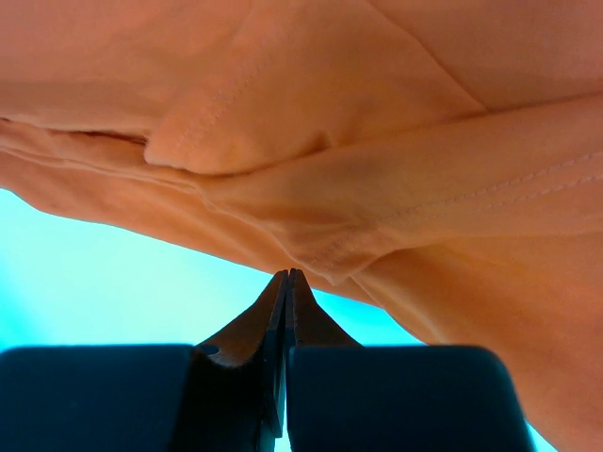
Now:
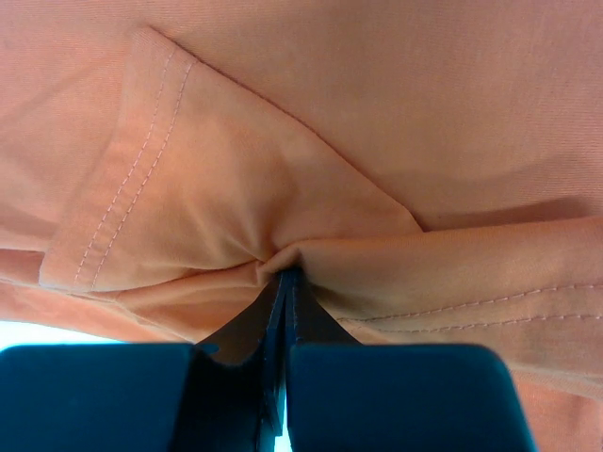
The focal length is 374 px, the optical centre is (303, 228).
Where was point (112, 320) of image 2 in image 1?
[182, 222]
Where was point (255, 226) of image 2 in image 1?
[345, 125]
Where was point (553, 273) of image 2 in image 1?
out of view
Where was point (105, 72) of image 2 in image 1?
out of view
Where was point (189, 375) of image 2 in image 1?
on the gripper
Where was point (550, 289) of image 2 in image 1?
out of view
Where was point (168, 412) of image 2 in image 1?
on the gripper
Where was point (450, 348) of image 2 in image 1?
on the gripper
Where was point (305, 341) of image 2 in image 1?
on the gripper
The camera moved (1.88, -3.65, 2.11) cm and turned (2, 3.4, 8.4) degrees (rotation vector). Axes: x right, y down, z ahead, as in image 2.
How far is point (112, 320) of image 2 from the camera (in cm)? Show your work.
Same point in image 1: (182, 222)
Lens distortion: small
With the camera's turn undone = (182, 222) rotated by (-2, -3.4, -8.4) degrees = (158, 255)
Disparity in y = 255 - 320 = -65 px
Pixels from centre = 255 - 228 = 27 px
Depth = (focal length * move down - pixels from centre * move ahead) / disparity = (374 * (-3.65) - 27 * 2.11) / (-65) = (-1365.1 - 56.97) / (-65) = -1422.07 / (-65) = 21.9 cm
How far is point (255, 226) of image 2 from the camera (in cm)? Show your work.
Same point in image 1: (345, 125)
Lens distortion: small
With the camera's turn undone = (345, 125) rotated by (-2, -3.4, -8.4) degrees = (308, 136)
Disparity in y = 136 - 226 = -90 px
Pixels from centre = 136 - 228 = -92 px
Depth = (focal length * move down - pixels from centre * move ahead) / disparity = (374 * (-3.65) - (-92) * 2.11) / (-90) = (-1365.1 - (-194.12)) / (-90) = -1170.98 / (-90) = 13.0 cm
